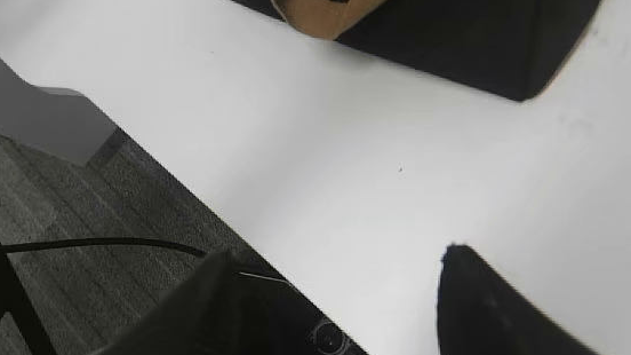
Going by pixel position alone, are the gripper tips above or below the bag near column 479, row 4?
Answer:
The gripper tips appear below the bag near column 479, row 4 in the photo.
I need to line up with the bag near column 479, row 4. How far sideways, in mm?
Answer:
It comes to 73 mm to the right.
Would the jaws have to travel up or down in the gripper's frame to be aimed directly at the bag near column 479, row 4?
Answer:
It's up in the gripper's frame.
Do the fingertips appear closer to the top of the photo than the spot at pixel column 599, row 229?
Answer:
No.
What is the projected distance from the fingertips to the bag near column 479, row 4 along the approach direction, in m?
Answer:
Approx. 0.186 m.
